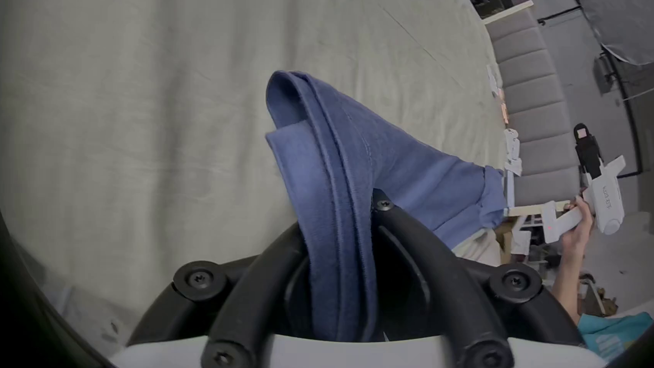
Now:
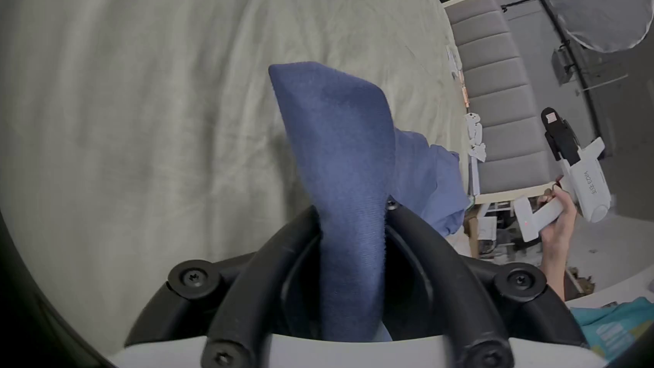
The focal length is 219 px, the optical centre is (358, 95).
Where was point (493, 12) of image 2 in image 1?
[532, 28]
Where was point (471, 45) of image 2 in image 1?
[511, 62]
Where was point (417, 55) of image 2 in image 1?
[460, 81]
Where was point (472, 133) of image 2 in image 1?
[510, 148]
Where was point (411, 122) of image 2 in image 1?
[456, 144]
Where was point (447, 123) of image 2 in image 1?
[485, 141]
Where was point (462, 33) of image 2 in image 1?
[502, 50]
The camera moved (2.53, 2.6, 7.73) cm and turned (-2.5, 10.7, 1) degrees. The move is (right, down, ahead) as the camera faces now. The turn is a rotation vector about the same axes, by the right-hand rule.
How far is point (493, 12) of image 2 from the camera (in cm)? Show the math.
Match in image 1: (532, 28)
Lens distortion: too large to triangulate
Estimated depth ≈ 106.4 cm
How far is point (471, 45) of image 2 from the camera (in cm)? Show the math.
Match in image 1: (511, 62)
Lens distortion: too large to triangulate
Estimated depth ≈ 110.3 cm
